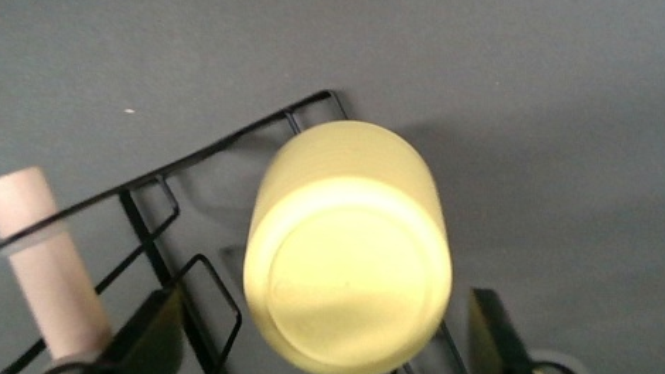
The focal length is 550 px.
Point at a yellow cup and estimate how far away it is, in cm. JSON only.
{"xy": [347, 259], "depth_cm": 14.8}
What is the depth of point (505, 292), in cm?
30.0
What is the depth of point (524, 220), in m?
0.296
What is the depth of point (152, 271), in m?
0.307
